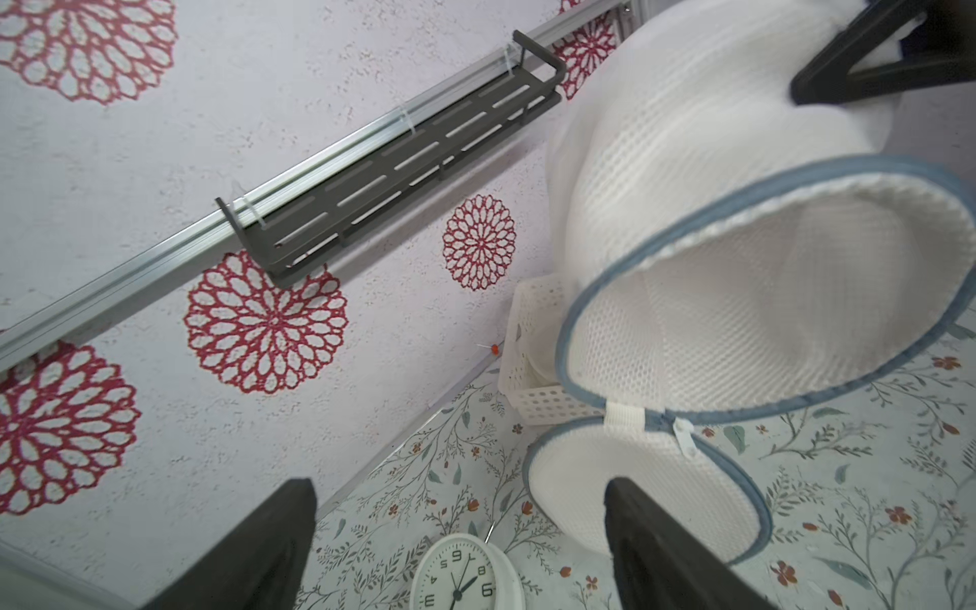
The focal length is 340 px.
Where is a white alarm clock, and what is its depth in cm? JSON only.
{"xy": [465, 577], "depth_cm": 35.0}
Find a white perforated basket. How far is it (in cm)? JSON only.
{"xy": [544, 293], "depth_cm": 65.3}
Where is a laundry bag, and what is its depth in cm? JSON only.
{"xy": [679, 204], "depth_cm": 13.3}
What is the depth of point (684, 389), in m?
0.217
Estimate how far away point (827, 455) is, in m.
0.347
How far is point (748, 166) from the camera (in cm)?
12.4
